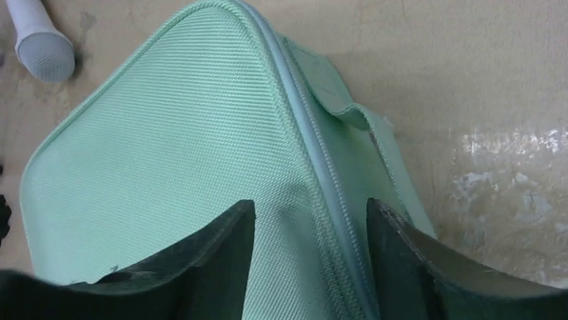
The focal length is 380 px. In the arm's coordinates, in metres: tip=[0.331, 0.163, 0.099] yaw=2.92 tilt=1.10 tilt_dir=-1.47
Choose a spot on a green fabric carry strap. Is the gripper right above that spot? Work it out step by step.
Green fabric carry strap: at (324, 94)
Spot straight below the gripper: (308, 208)
Offset right in the image ≈ -0.002 m
Offset up in the image ≈ 0.052 m
Image right, in the arm's axes = (cos(yaw), sin(yaw)) = (cos(2.92), sin(2.92)) = (-0.976, 0.220)
Image up, in the arm's axes = (-sin(yaw), cos(yaw)) = (-0.220, -0.976)
Move = offset right * image right + offset up * image up = -0.002 * (-0.976, 0.220) + 0.052 * (-0.220, -0.976) = (-0.009, -0.051) m
New position = tip + move = (0.331, 0.163) + (-0.009, -0.051) = (0.322, 0.112) m
Distance to move = sqrt((-0.009)^2 + (-0.051)^2) = 0.052 m
Lined up (within 0.02 m)? 0.052 >= 0.02, so no
